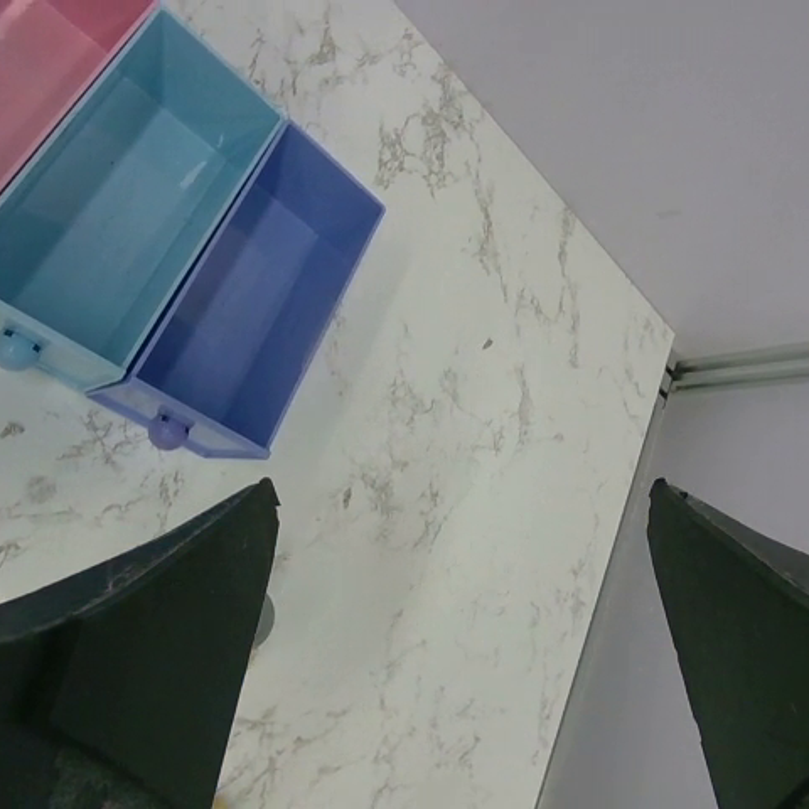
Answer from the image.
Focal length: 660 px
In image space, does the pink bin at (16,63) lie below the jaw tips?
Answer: No
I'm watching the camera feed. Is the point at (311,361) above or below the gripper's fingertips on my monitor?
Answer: Above
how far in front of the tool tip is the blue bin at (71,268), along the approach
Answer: 19.4 cm
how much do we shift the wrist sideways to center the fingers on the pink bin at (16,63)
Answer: Left: 22.4 cm
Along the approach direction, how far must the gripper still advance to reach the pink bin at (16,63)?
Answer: 26.6 cm
